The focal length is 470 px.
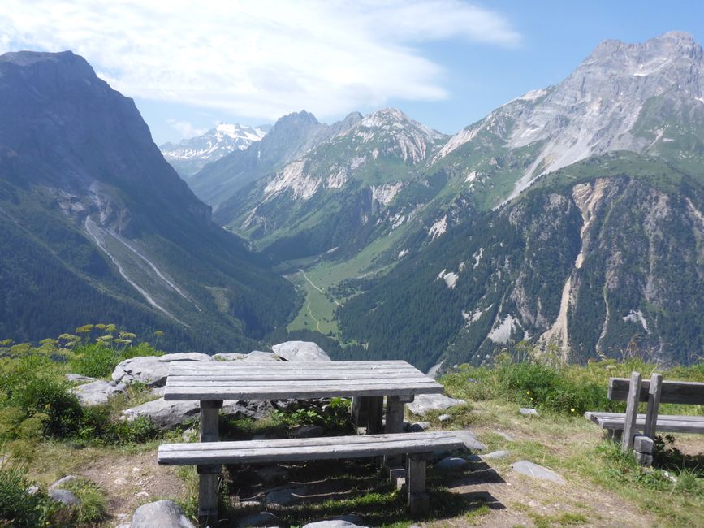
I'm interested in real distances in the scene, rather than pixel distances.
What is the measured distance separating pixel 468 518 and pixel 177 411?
6417 millimetres

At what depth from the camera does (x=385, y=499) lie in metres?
7.90

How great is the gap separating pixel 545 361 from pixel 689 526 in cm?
891

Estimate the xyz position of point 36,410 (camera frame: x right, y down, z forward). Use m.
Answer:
(-6.28, 2.92, 9.38)

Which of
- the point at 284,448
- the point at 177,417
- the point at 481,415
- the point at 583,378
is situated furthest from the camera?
the point at 583,378

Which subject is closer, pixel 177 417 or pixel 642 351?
pixel 177 417

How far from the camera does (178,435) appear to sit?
9.95 metres

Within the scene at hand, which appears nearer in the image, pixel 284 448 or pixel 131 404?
pixel 284 448

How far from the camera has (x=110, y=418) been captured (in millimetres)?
10273

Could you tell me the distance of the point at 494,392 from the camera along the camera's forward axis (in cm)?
1380

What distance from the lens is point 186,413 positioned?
10359 mm

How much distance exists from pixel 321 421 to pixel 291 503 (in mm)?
2963

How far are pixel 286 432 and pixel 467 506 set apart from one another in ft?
13.5

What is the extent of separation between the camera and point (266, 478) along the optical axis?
857 centimetres

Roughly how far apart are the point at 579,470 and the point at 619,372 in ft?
23.9

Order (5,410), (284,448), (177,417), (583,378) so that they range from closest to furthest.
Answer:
(284,448), (5,410), (177,417), (583,378)

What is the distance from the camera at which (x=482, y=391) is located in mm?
13898

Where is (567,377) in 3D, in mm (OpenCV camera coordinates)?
(6628, 3489, 14516)

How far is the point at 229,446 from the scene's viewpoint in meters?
7.13

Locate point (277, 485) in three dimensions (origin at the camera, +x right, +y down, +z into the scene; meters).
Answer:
(-1.35, 3.99, 8.50)

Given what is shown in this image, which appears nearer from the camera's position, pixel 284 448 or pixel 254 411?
pixel 284 448

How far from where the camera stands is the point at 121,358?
15.1m

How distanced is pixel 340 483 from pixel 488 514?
263cm
